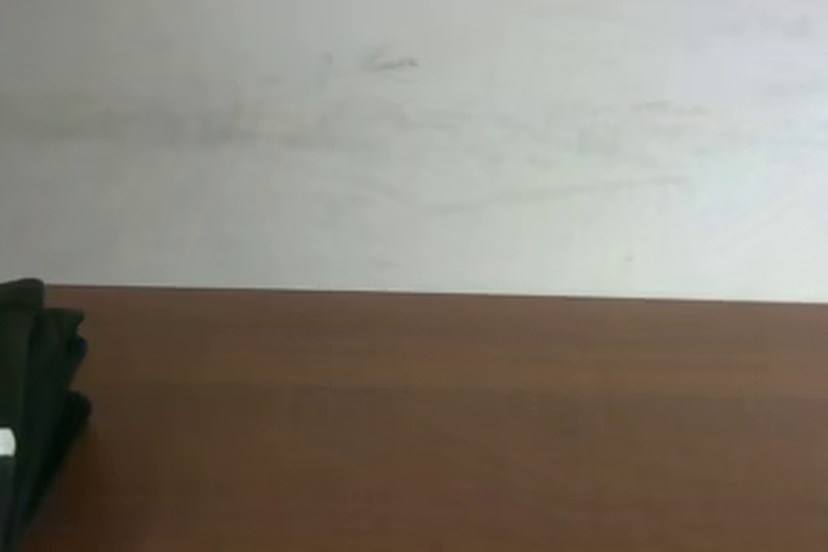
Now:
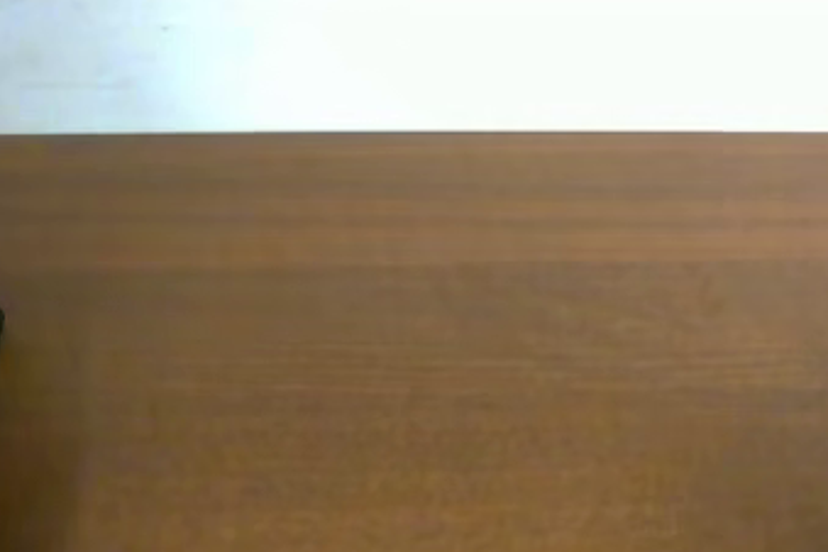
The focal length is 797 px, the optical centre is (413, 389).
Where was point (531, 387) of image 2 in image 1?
[614, 492]
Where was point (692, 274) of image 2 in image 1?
[773, 409]
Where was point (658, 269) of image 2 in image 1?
[737, 404]
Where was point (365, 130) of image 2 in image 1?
[443, 294]
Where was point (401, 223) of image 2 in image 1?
[478, 360]
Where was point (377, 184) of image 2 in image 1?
[454, 331]
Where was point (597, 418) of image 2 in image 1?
[687, 522]
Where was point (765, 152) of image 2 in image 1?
out of view
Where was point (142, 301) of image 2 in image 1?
[223, 407]
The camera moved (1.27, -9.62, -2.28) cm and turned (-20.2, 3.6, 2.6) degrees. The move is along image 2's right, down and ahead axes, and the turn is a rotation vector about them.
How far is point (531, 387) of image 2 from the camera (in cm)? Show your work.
Same point in image 1: (614, 492)
Lens distortion: small
Without the rotation = (614, 492) rotated by (20.2, -3.6, -2.6) degrees = (562, 200)
Disparity in y = 200 − 387 = -187 px
Pixels from centre = 200 − 389 = -189 px
Depth = (focal length × move down − pixels from centre × move ahead) / disparity = (797 × (-9.62) − (-189) × (-2.28)) / (-187) = (-7667.14 − 430.92) / (-187) = -8098.06 / (-187) = 43.3 cm
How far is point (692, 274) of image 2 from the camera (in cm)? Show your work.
Same point in image 1: (773, 409)
Lens distortion: small
Without the rotation = (773, 409) rotated by (20.2, -3.6, -2.6) degrees = (727, 105)
Disparity in y = 105 − 274 = -169 px
Pixels from centre = 105 − 389 = -284 px
Depth = (focal length × move down − pixels from centre × move ahead) / disparity = (797 × (-9.62) − (-284) × (-2.28)) / (-169) = (-7667.14 − 647.52) / (-169) = -8314.66 / (-169) = 49.2 cm
